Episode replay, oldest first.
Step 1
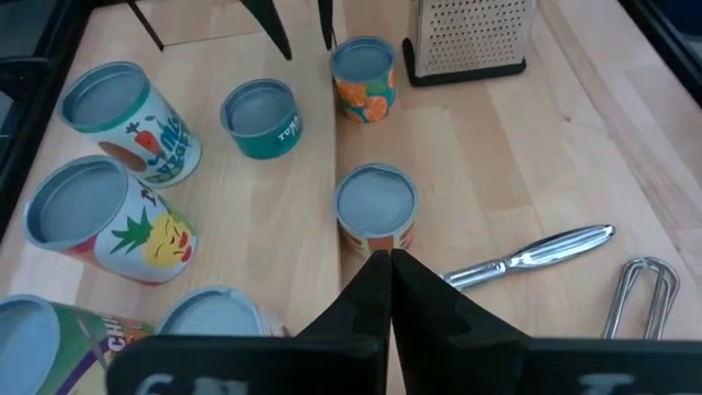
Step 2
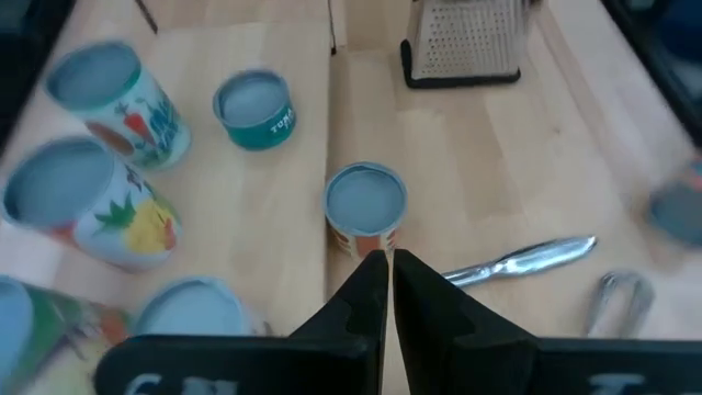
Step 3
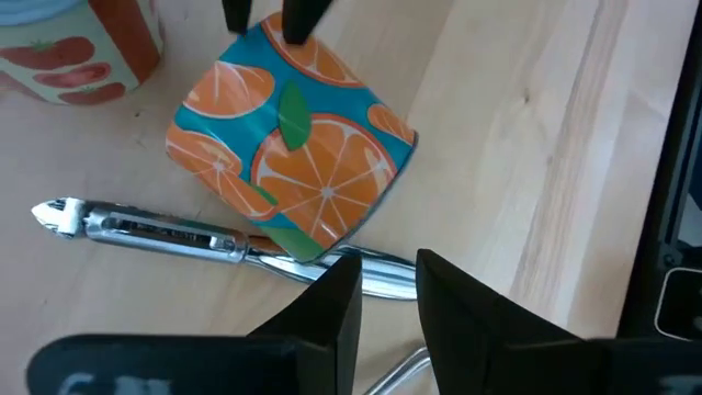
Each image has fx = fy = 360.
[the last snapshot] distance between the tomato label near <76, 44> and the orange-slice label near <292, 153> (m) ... 0.07
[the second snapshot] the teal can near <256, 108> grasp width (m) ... 0.06
